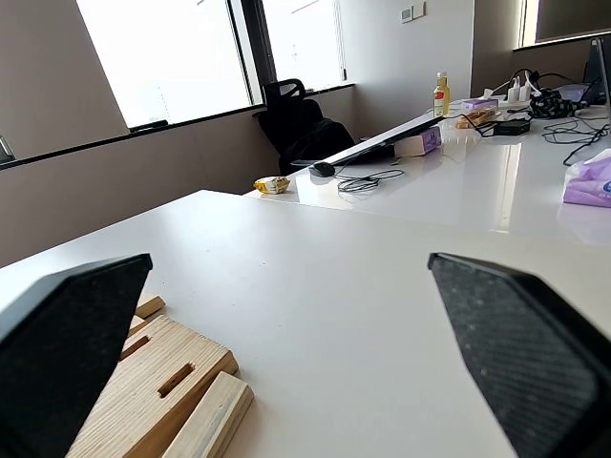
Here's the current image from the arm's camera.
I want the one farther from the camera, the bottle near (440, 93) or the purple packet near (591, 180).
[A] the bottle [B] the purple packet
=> [A] the bottle
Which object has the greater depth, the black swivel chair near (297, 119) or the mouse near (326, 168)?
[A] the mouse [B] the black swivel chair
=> [B] the black swivel chair
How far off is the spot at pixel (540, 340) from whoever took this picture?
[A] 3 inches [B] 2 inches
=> [B] 2 inches
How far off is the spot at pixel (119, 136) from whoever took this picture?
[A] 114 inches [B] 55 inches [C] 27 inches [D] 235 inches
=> [B] 55 inches
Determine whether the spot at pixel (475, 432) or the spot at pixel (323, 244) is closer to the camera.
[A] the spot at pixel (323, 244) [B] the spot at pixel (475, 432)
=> [B] the spot at pixel (475, 432)
